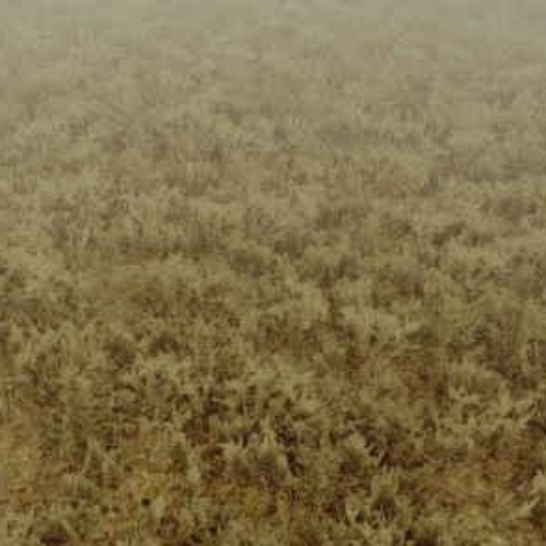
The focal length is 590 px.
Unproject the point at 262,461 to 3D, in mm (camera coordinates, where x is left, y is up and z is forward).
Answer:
(111, -1266, 4226)

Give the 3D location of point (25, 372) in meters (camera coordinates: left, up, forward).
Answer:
(1.89, -0.76, 4.32)

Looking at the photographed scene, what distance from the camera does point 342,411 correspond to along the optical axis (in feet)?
15.6

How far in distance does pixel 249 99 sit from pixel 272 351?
435 cm

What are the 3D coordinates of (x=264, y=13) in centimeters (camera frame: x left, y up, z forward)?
(20, 489, 1100)

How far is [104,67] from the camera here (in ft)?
26.8

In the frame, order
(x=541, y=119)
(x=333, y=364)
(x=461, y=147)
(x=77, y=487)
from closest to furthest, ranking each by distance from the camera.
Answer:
1. (x=77, y=487)
2. (x=333, y=364)
3. (x=461, y=147)
4. (x=541, y=119)

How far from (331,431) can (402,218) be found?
9.64 feet

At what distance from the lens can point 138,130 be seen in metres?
7.34

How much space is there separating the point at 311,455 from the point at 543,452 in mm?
1622

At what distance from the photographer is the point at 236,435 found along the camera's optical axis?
4.37 meters

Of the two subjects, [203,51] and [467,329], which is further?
[203,51]

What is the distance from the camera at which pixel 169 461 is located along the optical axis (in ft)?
13.9

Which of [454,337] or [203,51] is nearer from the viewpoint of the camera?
[454,337]

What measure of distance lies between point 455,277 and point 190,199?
2770 millimetres

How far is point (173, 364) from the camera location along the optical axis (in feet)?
14.0

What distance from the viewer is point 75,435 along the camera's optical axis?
415 centimetres

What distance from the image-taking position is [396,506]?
3.96 meters

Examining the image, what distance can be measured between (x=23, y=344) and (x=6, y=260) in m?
1.29

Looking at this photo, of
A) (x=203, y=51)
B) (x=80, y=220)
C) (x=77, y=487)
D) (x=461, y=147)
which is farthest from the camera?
(x=203, y=51)

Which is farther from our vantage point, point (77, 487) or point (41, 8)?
point (41, 8)

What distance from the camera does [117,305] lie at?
208 inches

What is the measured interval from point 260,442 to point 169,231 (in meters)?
2.38
